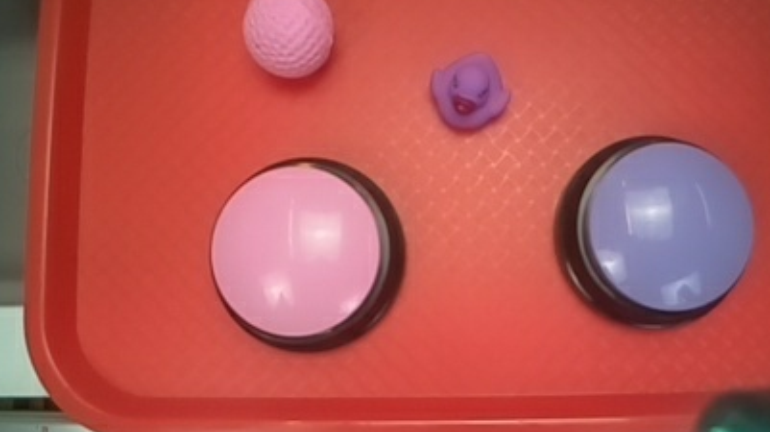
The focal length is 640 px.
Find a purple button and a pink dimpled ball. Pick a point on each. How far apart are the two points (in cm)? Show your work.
Purple button: pixel (665, 225), depth: about 25.8 cm
Pink dimpled ball: pixel (290, 29), depth: about 26.7 cm
Gap across the image: about 17.7 cm
Depth gap = 26.7 - 25.8 = 0.9 cm
Total distance = sqrt(gap across the image^2 + depth gap^2) = sqrt(17.7^2 + 0.9^2) = 17.7 cm
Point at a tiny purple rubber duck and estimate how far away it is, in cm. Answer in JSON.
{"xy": [471, 91], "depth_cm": 26.9}
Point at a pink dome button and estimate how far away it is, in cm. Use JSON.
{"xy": [302, 252], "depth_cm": 25.2}
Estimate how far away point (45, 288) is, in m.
0.268
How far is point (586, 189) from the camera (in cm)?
26.9
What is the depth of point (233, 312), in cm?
25.8
